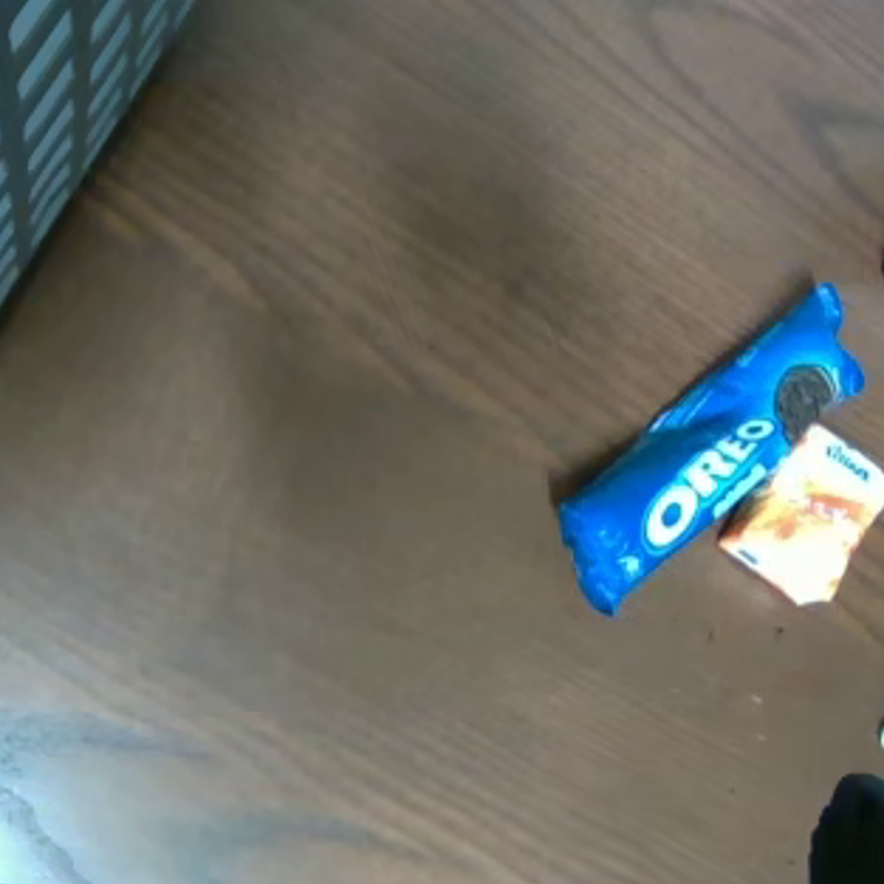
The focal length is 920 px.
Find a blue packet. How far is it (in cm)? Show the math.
Pixel: (715, 442)
Endpoints: (676, 404), (750, 489)
Size in pixels = √((750 − 676)² + (489 − 404)²) = 113 px
Physical size ≈ 5.4 cm
Distance = focal length × physical size ÷ size in pixels = 920 × 5.4 ÷ 113 = 44.0 cm
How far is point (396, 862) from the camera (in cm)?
39.1
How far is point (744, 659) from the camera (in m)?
0.442
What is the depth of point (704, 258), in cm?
46.4
